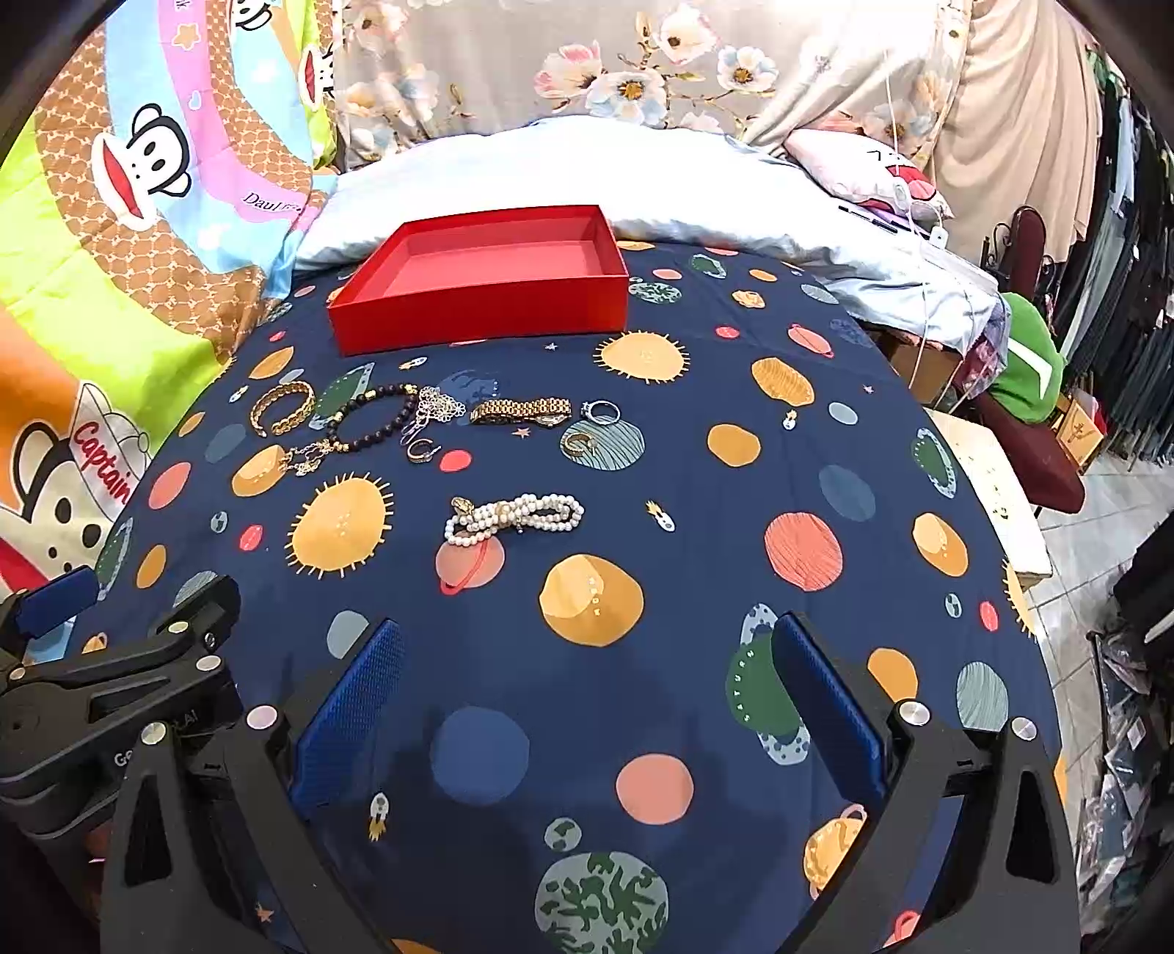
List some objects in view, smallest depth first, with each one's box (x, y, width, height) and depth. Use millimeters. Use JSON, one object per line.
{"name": "white pearl bracelet", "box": [445, 494, 139, 53], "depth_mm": 223}
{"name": "gold ring", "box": [561, 432, 34, 25], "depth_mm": 269}
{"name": "gold bracelet", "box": [470, 398, 102, 30], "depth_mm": 279}
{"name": "red box", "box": [328, 205, 301, 151], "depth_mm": 433}
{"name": "white pillow", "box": [786, 129, 167, 96], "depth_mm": 733}

